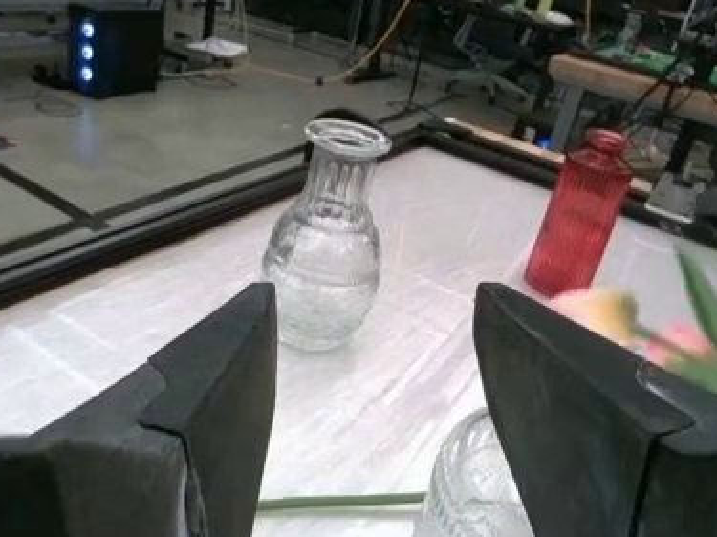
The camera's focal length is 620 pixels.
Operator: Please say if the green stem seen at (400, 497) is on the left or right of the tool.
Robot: Right
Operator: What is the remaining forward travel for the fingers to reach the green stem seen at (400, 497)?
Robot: 12.8 centimeters
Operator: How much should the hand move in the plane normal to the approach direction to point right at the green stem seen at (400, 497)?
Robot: Right 2.7 centimeters, down 17.0 centimeters
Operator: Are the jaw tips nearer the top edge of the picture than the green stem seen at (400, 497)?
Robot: Yes
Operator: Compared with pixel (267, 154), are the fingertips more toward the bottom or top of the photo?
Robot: Bottom
